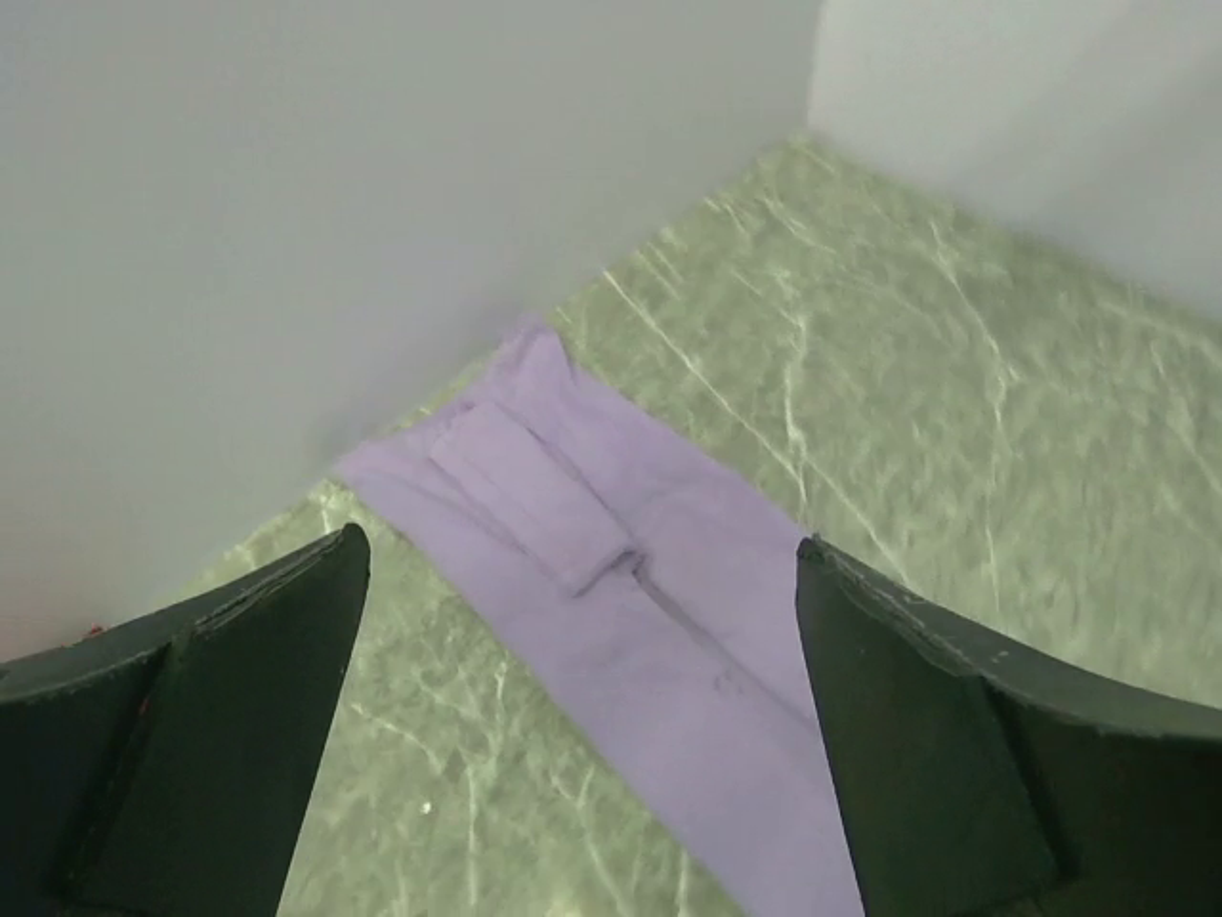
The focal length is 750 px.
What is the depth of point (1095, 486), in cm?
60.5
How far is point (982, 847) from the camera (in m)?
0.075
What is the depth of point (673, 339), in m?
0.715
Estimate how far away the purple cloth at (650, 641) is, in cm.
58.3
